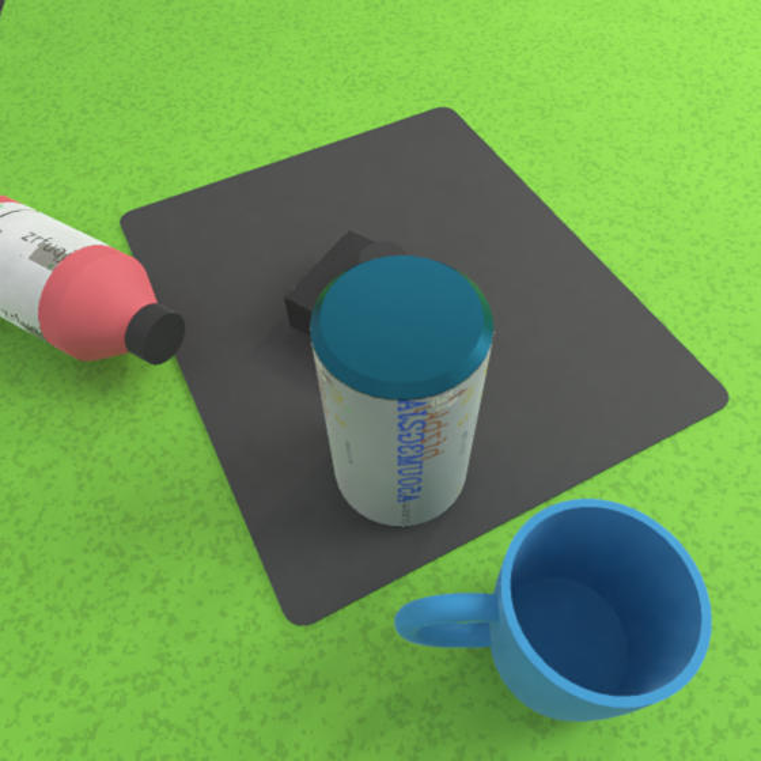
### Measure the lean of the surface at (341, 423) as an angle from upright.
Approx. 0°.

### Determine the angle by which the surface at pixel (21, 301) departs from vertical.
Approx. 33°.

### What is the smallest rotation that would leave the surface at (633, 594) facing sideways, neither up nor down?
Approx. 5°.

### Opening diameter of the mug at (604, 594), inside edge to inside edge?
Approx. 64 millimeters.

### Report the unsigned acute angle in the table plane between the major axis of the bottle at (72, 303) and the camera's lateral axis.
Approx. 31°.

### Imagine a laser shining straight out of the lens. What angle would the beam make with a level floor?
Approx. 56°.

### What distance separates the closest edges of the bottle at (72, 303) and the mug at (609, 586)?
Approx. 182 millimeters.

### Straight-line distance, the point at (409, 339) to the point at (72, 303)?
Approx. 195 millimeters.

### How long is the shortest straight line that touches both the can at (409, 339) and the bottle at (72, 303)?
Approx. 103 millimeters.

